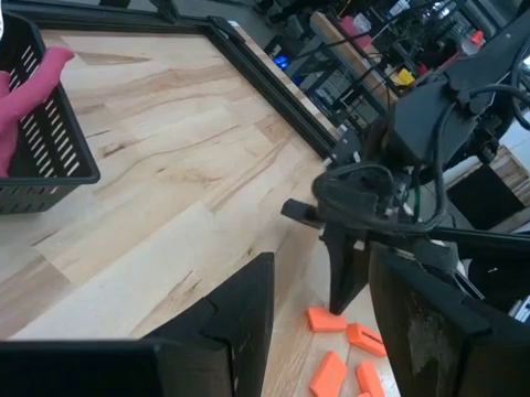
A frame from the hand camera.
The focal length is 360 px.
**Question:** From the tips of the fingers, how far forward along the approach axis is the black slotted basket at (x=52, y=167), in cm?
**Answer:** 13.7 cm

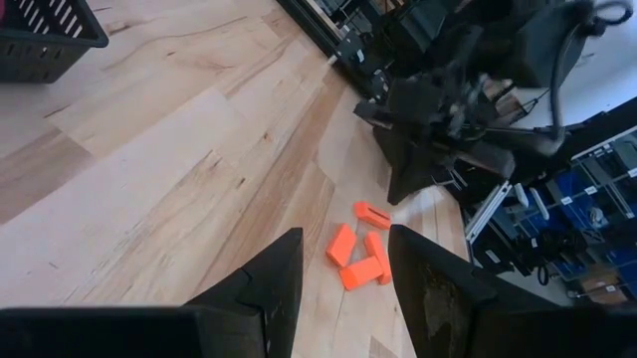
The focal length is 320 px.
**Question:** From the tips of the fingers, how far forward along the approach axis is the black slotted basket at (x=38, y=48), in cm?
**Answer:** 8.6 cm

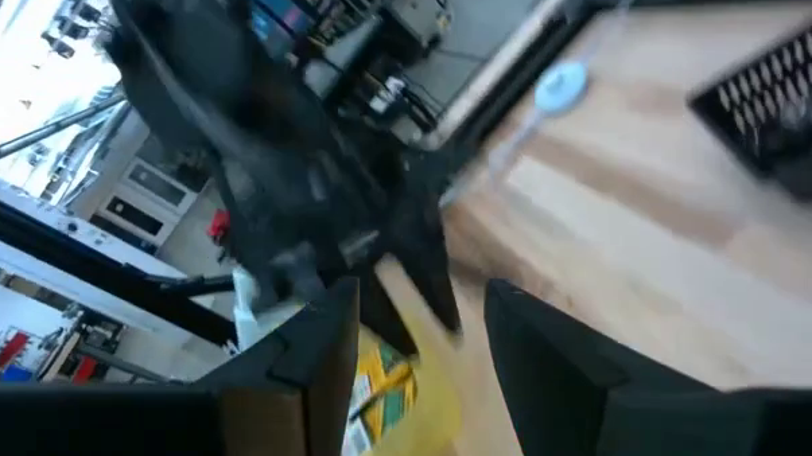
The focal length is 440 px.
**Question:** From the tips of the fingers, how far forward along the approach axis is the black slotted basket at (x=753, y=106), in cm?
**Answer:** 24.7 cm

